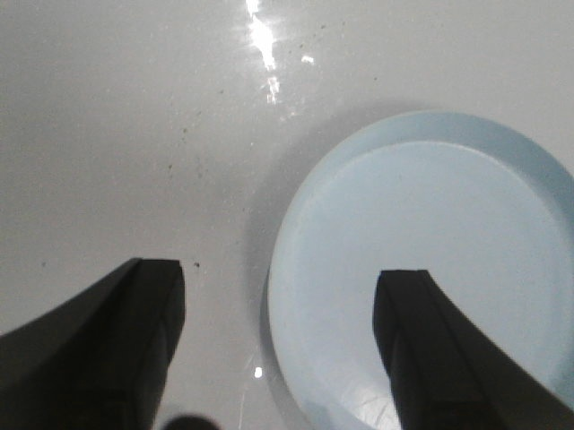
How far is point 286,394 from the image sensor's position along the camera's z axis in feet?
0.732

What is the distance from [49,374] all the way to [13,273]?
179 mm

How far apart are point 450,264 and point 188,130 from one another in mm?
161

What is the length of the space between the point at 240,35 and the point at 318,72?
49 millimetres

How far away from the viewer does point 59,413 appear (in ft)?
0.216

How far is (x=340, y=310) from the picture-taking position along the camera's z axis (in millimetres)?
232

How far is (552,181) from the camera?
252mm

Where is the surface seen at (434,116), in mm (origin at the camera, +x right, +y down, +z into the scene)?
(83, -44, 249)

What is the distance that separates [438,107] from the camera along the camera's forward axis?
257 millimetres

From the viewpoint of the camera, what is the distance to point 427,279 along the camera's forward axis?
0.105 m

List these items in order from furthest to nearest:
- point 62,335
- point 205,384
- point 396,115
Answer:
point 396,115
point 205,384
point 62,335

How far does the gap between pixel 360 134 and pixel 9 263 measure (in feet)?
0.627

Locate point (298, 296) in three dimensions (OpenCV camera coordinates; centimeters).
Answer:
(0.5, 5.3, 23.1)

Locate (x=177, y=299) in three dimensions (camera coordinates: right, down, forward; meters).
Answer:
(-0.025, 0.024, 0.101)

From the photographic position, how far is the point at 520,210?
0.253 m

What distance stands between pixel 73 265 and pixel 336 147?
148 millimetres

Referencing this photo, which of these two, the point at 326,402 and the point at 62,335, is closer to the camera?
the point at 62,335

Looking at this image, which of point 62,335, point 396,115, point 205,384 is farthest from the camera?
point 396,115

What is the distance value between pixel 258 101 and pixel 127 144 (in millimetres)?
74

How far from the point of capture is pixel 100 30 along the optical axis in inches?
9.47

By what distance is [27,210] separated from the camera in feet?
0.728

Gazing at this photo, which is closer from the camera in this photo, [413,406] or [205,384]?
[413,406]

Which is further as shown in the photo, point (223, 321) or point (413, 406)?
point (223, 321)
